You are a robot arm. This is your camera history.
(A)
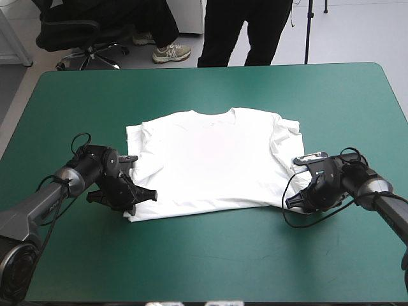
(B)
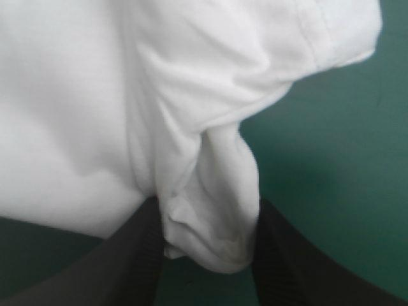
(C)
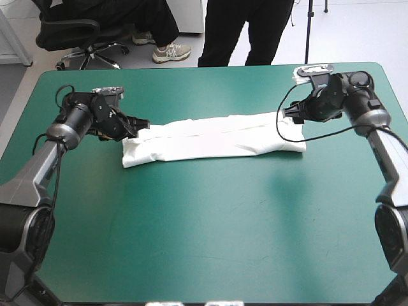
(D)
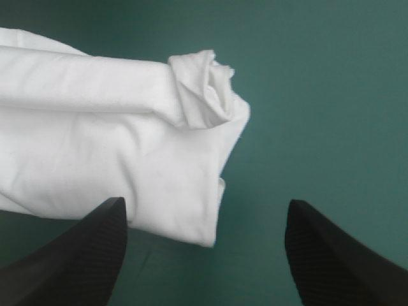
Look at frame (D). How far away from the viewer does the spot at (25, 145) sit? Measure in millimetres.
240mm
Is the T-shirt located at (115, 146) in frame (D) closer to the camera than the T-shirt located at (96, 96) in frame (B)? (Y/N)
N
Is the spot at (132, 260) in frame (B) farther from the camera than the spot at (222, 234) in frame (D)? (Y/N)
N
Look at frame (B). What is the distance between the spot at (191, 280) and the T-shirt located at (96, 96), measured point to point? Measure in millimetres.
80mm
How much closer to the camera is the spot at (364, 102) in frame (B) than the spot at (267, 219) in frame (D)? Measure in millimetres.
146mm
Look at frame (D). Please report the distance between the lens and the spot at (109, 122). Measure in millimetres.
223mm
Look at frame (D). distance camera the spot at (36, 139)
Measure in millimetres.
239mm
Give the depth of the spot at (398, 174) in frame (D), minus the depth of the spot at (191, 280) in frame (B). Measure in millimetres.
128mm
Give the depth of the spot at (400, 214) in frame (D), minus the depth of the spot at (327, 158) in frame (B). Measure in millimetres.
142mm
